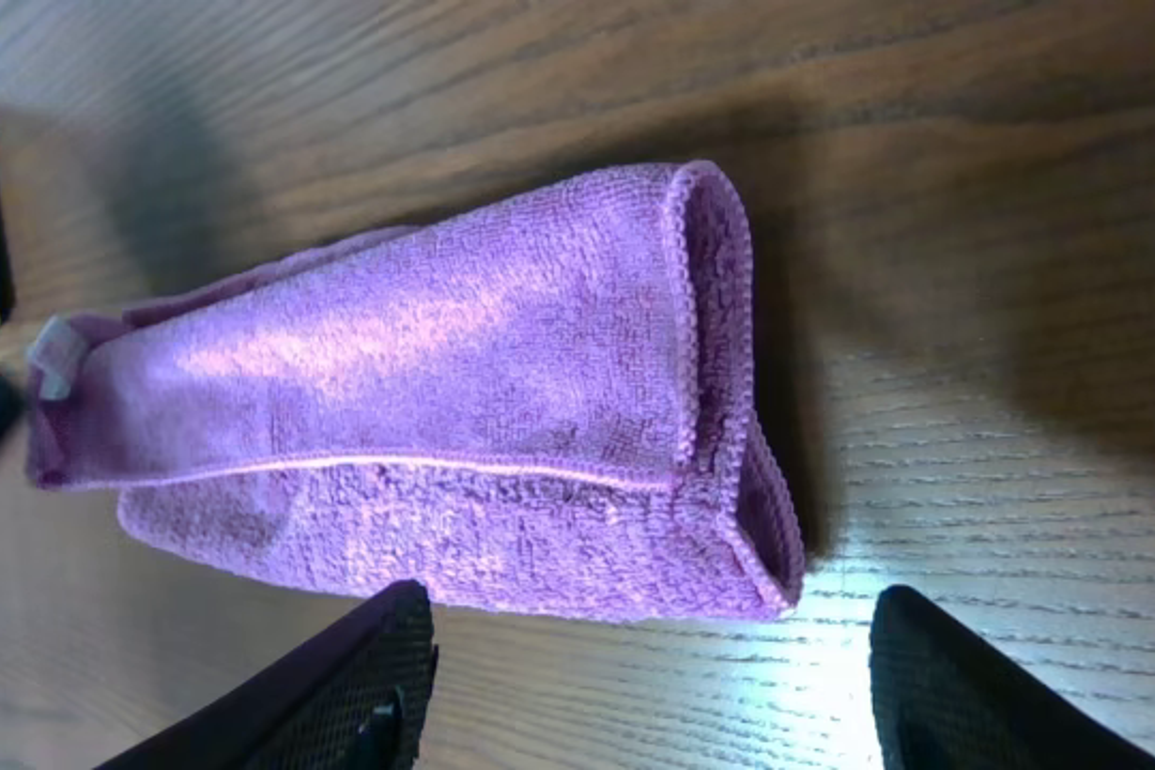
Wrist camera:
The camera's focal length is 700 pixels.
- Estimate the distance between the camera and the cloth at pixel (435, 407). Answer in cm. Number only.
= 18.0
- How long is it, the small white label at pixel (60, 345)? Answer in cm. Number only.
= 3.0
